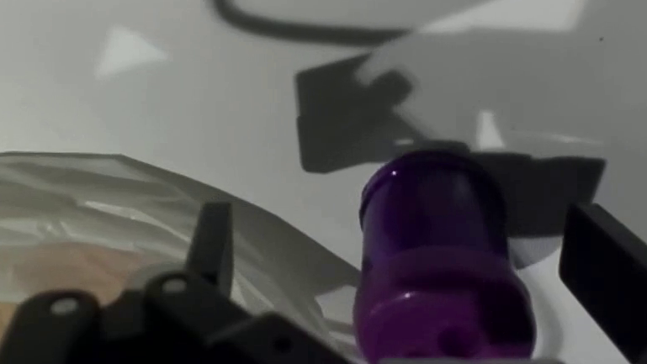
hey which is further back, point (289,204) or point (311,57)
(A) point (289,204)
(B) point (311,57)
(A) point (289,204)
hey which is further back, point (194,216) or point (130,7)
(A) point (130,7)
(B) point (194,216)
(B) point (194,216)
How far is point (351,66) located from point (311,57) (centimeters)?
1.2 cm.
What's the z-distance of point (13,52) from the camera?
(A) 41.0 cm
(B) 18.8 cm
(B) 18.8 cm
Determine the distance from point (130,7) to point (13,52).
(A) 2.5 cm
(B) 7.9 cm
(C) 4.4 cm
(D) 14.0 cm
(C) 4.4 cm
what is distance between point (235,82) and point (289,204)
(A) 4.9 cm
(B) 8.4 cm
(A) 4.9 cm
